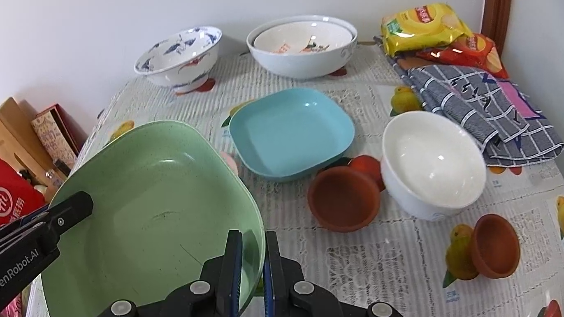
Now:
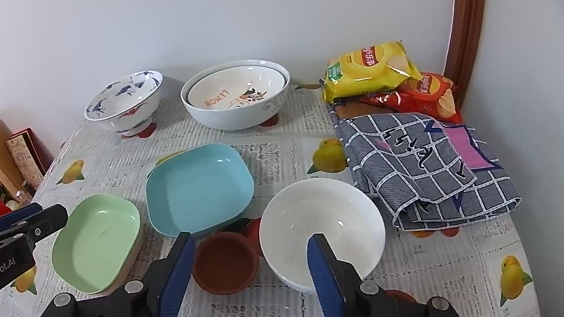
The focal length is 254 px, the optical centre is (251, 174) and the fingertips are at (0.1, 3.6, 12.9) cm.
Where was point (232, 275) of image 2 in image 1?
[353, 211]
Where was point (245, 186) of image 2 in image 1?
[340, 127]
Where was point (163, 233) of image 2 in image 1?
[263, 175]
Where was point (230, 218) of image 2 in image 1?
[332, 157]
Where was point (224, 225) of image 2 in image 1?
[326, 165]
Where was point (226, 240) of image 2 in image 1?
[341, 174]
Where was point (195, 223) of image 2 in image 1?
[290, 166]
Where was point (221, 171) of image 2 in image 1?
[309, 114]
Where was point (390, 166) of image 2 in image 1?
[468, 105]
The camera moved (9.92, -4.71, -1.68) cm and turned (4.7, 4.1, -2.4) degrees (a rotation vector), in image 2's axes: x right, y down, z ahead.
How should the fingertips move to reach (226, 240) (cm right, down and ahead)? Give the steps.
In image 1: (341, 174)
Lens distortion: small
Corrected for the turn = (341, 174) rotated by (-4.7, -4.1, 2.4) degrees = (321, 198)
Shift in x = 321 - 226 = 95 px
Pixels from centre = 321 - 251 = 70 px
Depth = (focal length · move right - pixels from centre · move ahead) / shift = (254 · 9.92 - 70 · (-1.68)) / 95 = (2519.68 - (-117.6)) / 95 = 2637.28 / 95 = 27.8 cm
Right of the camera ≈ -2.8 cm
Down from the camera ≈ 7.4 cm
Offset = (right, down, depth) - fingertips = (-2.8, 7.4, 27.8) - (0.1, 3.6, 12.9) = (-2.9, 3.8, 14.9) cm
Between the fingers? no
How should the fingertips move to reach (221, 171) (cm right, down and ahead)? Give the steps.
In image 1: (309, 114)
Lens distortion: small
Corrected for the turn = (309, 114) rotated by (-4.7, -4.1, 2.4) degrees = (291, 138)
Shift in x = 291 - 221 = 70 px
Pixels from centre = 291 - 251 = 40 px
Depth = (focal length · move right - pixels from centre · move ahead) / shift = (254 · 9.92 - 40 · (-1.68)) / 70 = (2519.68 - (-67.2)) / 70 = 2586.88 / 70 = 37.0 cm
Right of the camera = (x - centre x) · depth / focal length = (221 - 251) · 37.0 / 254 = -4.4 cm
Down from the camera = (y - centre y) · depth / focal length = (171 - 174) · 37.0 / 254 = -0.4 cm
Offset = (right, down, depth) - fingertips = (-4.4, -0.4, 37.0) - (0.1, 3.6, 12.9) = (-4.5, -4.0, 24.1) cm
Between the fingers? no
